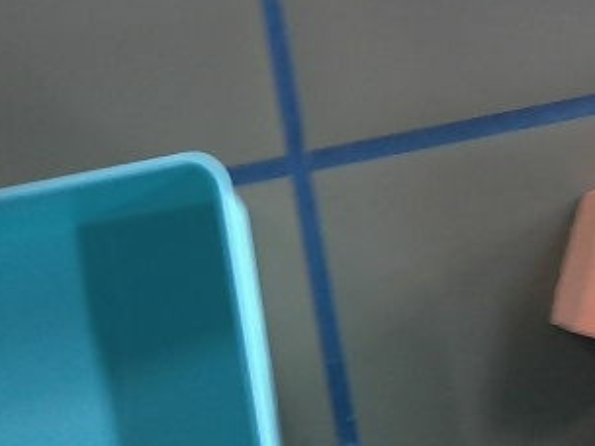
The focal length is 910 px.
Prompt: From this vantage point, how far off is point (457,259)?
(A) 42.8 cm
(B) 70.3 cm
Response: (A) 42.8 cm

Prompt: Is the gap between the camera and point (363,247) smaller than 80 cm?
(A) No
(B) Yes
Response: (B) Yes

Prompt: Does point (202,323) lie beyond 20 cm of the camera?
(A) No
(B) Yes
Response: (B) Yes

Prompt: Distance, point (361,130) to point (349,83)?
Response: 2.3 cm

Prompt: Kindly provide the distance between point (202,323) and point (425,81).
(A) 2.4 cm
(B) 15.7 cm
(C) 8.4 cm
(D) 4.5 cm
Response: (B) 15.7 cm

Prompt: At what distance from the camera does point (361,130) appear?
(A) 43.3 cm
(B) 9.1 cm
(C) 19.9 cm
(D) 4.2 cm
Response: (A) 43.3 cm

